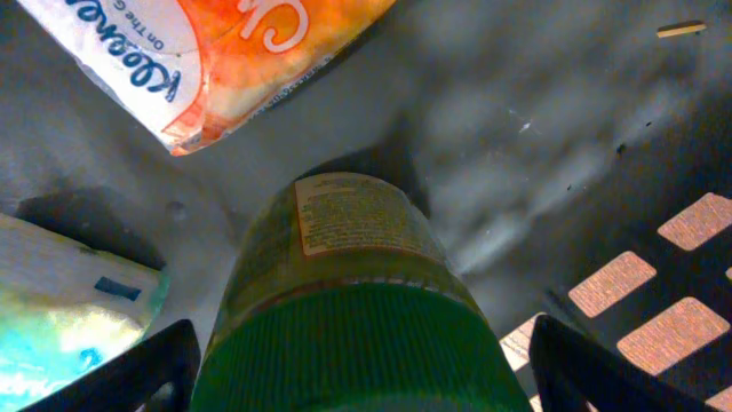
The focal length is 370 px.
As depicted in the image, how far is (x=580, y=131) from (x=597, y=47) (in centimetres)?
2.6

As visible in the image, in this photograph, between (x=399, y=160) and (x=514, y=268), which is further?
(x=514, y=268)

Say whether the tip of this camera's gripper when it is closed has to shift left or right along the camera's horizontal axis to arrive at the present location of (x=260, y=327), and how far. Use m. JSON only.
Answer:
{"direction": "left", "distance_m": 0.018}

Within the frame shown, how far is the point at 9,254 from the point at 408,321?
0.116m

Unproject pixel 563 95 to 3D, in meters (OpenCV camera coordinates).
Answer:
(0.063, -0.036, 0.119)

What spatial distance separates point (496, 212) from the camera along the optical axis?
136 millimetres

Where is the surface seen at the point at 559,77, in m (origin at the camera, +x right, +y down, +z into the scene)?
(0.061, -0.041, 0.117)

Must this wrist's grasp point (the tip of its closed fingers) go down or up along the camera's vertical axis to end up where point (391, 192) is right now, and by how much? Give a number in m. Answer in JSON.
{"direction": "up", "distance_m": 0.038}

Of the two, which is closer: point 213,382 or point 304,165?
point 213,382

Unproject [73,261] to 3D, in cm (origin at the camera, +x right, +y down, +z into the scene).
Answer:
(-9.1, 1.7, 11.3)

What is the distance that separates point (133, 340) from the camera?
0.367 feet

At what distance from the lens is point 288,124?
112mm

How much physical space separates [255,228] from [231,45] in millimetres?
50

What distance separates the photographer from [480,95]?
116mm

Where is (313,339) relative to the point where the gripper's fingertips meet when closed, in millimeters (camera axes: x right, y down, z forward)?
(-8, -13, -36)

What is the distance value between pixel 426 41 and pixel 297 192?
0.188 feet

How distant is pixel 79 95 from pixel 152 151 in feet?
0.074

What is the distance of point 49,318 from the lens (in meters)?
0.101

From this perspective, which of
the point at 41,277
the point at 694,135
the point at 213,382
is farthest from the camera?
the point at 694,135

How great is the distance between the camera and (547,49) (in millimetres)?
112

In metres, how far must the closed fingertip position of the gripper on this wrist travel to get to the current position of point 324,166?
0.054

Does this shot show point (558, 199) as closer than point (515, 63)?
No

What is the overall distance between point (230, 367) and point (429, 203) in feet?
0.286

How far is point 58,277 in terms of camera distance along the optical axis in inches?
4.18

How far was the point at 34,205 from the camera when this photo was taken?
0.112 m

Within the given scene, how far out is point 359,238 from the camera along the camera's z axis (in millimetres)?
83

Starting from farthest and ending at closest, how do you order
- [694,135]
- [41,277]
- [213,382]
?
[694,135] → [41,277] → [213,382]
